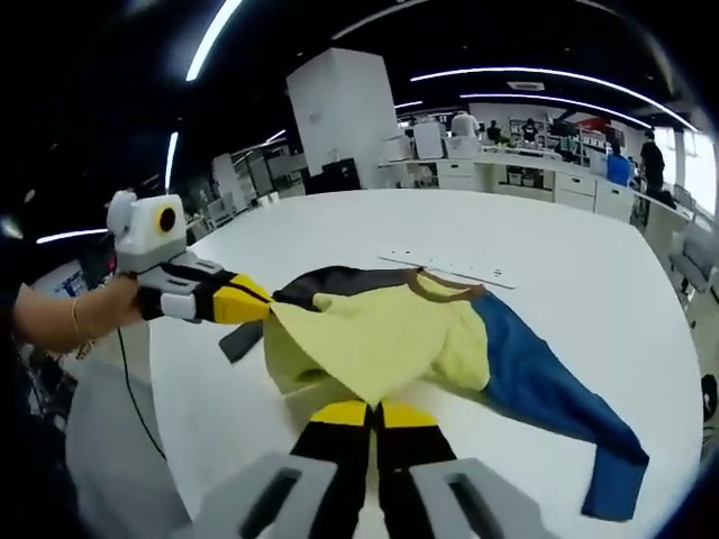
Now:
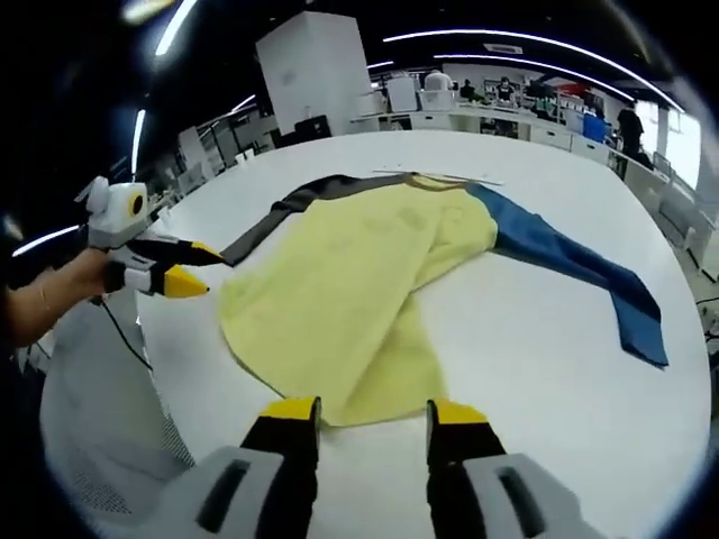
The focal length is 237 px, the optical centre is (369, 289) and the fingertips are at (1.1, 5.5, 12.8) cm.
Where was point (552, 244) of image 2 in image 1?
[549, 392]
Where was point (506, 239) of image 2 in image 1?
[500, 386]
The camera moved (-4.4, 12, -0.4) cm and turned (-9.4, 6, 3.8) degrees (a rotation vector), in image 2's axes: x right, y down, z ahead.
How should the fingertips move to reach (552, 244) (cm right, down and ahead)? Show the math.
Same point in image 1: (549, 392)
Lens distortion: too large to triangulate
Depth ~ 22.4 cm
Right of the camera ~ 22.4 cm
Down from the camera ~ -5.6 cm
Offset = (right, down, depth) - fingertips = (22.4, -5.6, 22.4) - (1.1, 5.5, 12.8) = (21.3, -11.1, 9.6) cm
Between the fingers? no
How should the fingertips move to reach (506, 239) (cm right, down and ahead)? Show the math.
Same point in image 1: (500, 386)
Lens distortion: too large to triangulate
Depth ~ 23.9 cm
Right of the camera ~ 15.9 cm
Down from the camera ~ -5.8 cm
Offset = (right, down, depth) - fingertips = (15.9, -5.8, 23.9) - (1.1, 5.5, 12.8) = (14.8, -11.3, 11.1) cm
Between the fingers? no
